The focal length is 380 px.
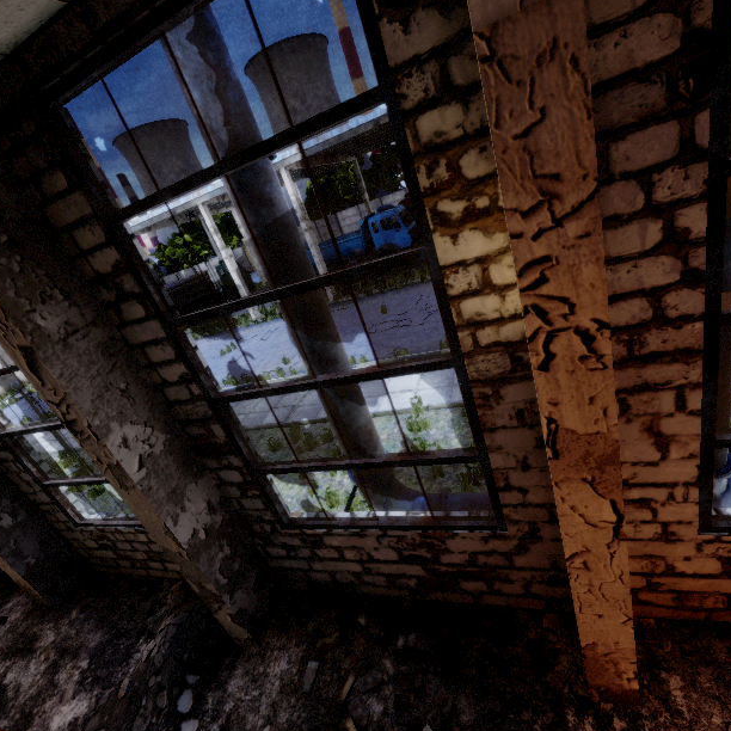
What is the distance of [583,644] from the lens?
132 inches

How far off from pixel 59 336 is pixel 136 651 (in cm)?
519

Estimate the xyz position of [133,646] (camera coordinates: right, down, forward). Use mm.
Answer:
(-3605, 4358, 5970)

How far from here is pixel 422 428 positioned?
354 inches

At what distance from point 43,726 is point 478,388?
763 cm

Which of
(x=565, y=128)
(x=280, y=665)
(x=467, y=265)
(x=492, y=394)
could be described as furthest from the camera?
(x=280, y=665)

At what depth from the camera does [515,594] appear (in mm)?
4510

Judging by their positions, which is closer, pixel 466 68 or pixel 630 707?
pixel 466 68

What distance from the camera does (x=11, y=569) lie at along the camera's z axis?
6.53 metres

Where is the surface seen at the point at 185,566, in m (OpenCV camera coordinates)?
(-2.20, 2.46, 4.70)

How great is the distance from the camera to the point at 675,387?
2849 millimetres

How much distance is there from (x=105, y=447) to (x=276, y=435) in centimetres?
739

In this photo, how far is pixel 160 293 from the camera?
3891 mm

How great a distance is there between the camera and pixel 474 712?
3962 mm

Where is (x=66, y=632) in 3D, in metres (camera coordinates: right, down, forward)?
(-5.13, 4.57, 6.59)

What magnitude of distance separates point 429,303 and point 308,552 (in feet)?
43.4

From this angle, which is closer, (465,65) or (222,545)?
(465,65)

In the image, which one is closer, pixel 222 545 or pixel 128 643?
pixel 222 545

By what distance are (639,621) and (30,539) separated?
9.24 metres

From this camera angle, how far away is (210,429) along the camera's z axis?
453 cm

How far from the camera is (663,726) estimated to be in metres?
3.40

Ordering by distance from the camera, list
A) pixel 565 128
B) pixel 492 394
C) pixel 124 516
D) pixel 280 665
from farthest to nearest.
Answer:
1. pixel 124 516
2. pixel 280 665
3. pixel 492 394
4. pixel 565 128

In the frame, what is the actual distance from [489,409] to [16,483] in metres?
8.10
